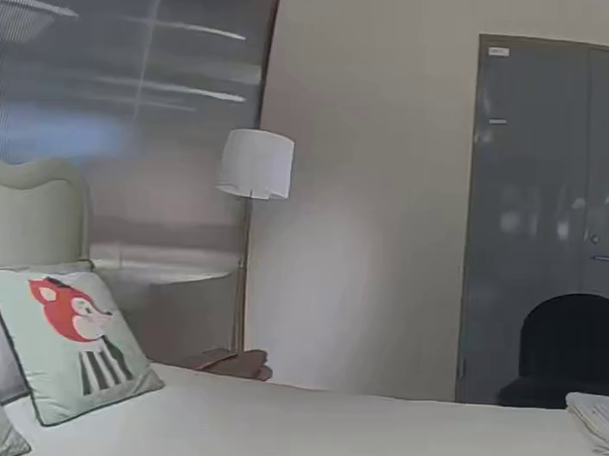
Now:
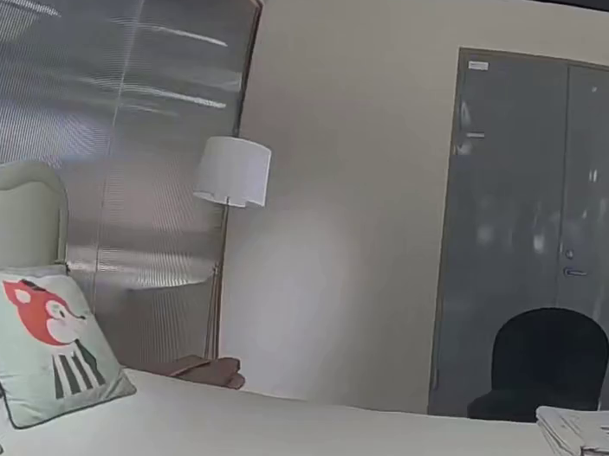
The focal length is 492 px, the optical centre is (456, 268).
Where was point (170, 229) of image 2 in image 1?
[193, 224]
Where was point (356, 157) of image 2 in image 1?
[378, 147]
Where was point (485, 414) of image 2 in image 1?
[514, 402]
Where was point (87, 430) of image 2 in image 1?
[115, 426]
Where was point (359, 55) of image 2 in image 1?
[379, 45]
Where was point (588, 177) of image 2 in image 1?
out of view
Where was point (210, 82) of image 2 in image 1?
[229, 76]
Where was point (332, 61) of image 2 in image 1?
[351, 51]
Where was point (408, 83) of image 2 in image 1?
[428, 71]
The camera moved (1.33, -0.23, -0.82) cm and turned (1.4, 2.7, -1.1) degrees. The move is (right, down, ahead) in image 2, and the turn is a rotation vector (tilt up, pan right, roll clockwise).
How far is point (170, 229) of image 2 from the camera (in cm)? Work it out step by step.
Same point in image 1: (193, 224)
Lens distortion: too large to triangulate
Depth ≈ 226.3 cm
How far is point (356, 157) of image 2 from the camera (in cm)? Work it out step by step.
Same point in image 1: (378, 147)
Lens distortion: small
With the camera's turn undone = (378, 147) rotated by (-1.4, -2.7, 1.1) degrees = (357, 157)
Parallax in x = 357 − 356 = 1 px, too small to triangulate
Depth ≈ 292.7 cm
